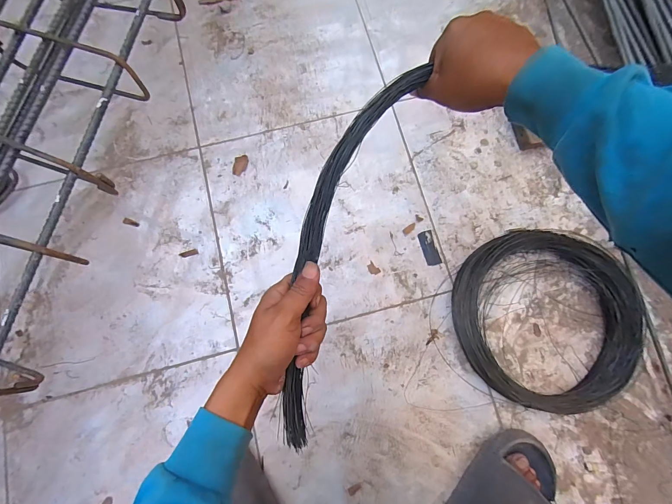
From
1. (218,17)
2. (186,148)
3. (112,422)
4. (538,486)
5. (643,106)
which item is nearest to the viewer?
(643,106)

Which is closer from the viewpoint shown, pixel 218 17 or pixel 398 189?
pixel 398 189

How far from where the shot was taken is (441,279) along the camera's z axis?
59.2cm

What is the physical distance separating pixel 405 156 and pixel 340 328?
14.14 inches

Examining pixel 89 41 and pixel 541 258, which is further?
pixel 89 41

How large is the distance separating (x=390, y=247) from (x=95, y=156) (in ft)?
2.001

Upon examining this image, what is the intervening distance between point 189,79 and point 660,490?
3.727ft

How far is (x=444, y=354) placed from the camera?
55.8 centimetres

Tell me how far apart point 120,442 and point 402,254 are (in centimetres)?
57.6

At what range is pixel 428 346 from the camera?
56.5cm

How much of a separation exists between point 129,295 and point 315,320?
439 mm

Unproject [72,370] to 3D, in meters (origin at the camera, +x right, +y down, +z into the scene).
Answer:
(-0.457, 0.206, 0.561)

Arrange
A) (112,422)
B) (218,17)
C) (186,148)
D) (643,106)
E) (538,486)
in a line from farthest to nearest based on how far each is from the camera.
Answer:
1. (218,17)
2. (186,148)
3. (112,422)
4. (538,486)
5. (643,106)

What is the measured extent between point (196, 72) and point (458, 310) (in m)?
0.714

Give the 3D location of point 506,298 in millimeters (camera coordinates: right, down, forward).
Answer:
(304, 82, 576)

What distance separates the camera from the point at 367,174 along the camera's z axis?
2.091 ft

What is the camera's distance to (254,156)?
2.118 feet

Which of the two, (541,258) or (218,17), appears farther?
(218,17)

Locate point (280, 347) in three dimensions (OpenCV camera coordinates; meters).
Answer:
(-0.050, 0.085, 0.289)

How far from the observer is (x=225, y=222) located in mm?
615

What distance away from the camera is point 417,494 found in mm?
519

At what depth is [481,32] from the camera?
0.269 meters

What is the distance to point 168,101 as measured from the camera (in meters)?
0.670
